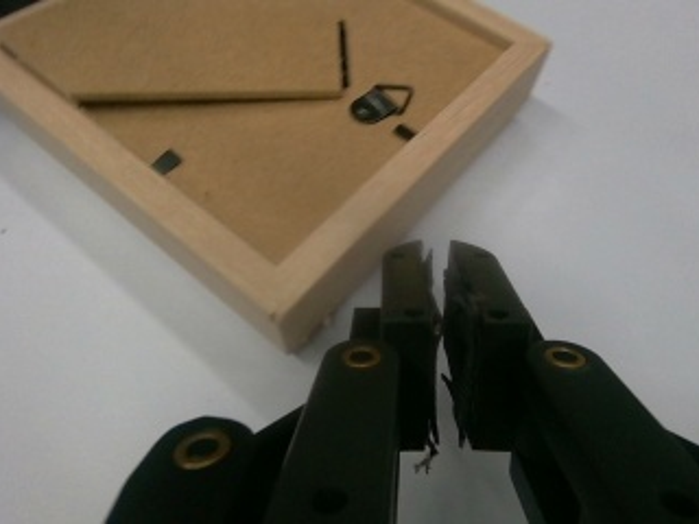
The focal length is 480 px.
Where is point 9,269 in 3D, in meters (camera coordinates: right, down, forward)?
(-0.091, 0.002, 0.135)

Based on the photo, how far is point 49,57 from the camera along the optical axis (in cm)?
12.8

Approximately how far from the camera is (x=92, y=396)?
0.12 meters

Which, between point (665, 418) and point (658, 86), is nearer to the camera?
point (665, 418)

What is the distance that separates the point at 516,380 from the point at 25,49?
0.14 m

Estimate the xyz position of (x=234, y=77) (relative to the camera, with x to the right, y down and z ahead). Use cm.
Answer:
(-3.0, -4.9, 12.9)

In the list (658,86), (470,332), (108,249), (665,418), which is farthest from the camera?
(658,86)

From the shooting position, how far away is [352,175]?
0.389 feet

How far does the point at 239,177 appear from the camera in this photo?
118 millimetres

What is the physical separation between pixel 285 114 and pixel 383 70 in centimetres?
3.3

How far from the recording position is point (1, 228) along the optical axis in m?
0.14

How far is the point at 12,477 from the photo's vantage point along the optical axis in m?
0.11

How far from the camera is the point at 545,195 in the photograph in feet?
0.49

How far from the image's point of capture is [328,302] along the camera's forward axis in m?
0.12

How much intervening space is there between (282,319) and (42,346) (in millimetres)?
68

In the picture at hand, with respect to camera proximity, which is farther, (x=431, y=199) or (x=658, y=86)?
(x=658, y=86)

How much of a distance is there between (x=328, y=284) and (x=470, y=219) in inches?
2.30

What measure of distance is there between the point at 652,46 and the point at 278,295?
0.20 meters

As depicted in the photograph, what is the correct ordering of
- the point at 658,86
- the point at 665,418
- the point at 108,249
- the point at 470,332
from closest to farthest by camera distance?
the point at 470,332
the point at 665,418
the point at 108,249
the point at 658,86

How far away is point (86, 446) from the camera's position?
11.4 cm

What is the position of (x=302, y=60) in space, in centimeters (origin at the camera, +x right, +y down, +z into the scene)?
(-1.3, -5.7, 13.4)
